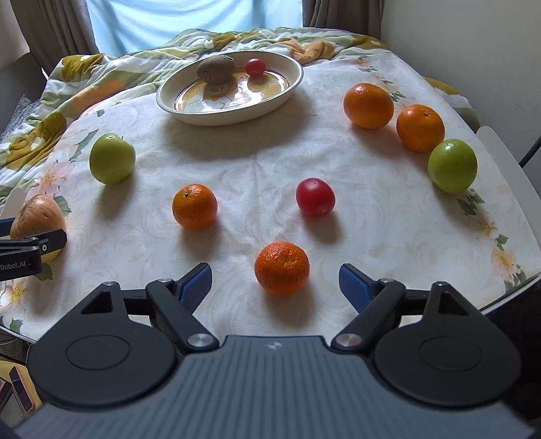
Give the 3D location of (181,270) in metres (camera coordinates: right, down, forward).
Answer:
(-0.070, 0.048, 0.179)

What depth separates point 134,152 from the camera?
236 millimetres

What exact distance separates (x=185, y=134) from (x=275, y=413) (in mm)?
290

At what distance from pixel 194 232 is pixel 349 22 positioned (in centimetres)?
150.4

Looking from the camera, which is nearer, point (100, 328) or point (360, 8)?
point (100, 328)

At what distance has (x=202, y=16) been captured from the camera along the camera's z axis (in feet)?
3.674

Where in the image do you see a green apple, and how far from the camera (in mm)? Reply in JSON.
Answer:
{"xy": [112, 163], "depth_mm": 214}

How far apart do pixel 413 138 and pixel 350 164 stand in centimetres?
7.7

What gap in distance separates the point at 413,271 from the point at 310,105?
226 mm

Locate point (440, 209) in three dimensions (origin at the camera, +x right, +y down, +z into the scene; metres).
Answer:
(0.154, 0.002, 0.197)

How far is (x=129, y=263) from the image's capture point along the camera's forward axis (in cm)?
18.4

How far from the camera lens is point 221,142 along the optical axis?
261mm

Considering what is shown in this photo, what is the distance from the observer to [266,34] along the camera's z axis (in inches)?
37.21

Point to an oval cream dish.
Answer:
[189,111]

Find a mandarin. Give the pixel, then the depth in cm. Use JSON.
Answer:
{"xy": [281, 267], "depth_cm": 13.0}

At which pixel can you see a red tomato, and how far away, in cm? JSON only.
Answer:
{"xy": [315, 197], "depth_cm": 18.7}

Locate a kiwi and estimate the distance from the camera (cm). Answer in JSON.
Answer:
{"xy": [215, 69], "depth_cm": 30.9}

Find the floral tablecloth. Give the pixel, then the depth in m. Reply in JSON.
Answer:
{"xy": [237, 162], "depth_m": 0.242}

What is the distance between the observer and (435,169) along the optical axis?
0.197 meters

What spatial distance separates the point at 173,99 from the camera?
30.8 centimetres

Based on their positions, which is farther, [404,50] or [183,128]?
[404,50]

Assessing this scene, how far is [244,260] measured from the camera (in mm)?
182

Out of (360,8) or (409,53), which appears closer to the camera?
(409,53)
